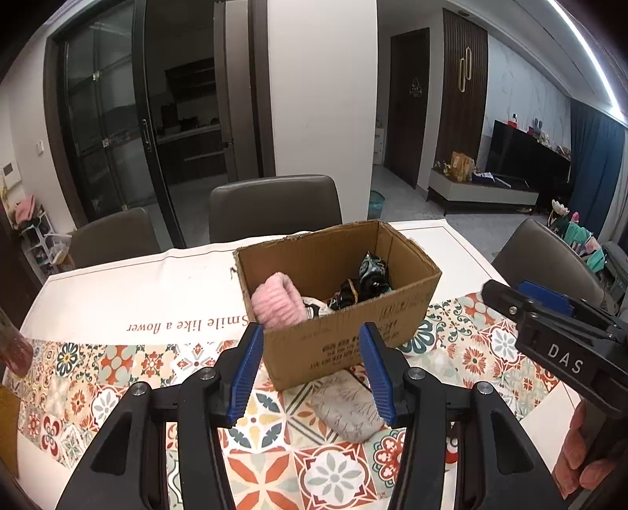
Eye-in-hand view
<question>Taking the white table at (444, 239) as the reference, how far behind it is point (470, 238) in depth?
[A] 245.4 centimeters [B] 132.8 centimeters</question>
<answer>[B] 132.8 centimeters</answer>
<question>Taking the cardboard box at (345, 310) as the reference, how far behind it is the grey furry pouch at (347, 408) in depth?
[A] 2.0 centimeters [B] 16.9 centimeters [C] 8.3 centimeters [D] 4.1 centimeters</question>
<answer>[D] 4.1 centimeters</answer>
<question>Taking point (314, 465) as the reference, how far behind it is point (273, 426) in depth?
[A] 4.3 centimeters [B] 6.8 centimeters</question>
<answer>[A] 4.3 centimeters</answer>
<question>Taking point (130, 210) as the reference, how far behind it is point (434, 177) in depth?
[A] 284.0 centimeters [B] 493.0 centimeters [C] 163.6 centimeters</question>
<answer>[C] 163.6 centimeters</answer>
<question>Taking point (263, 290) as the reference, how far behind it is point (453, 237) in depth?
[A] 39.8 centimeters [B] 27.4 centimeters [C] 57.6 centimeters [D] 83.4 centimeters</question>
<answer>[B] 27.4 centimeters</answer>
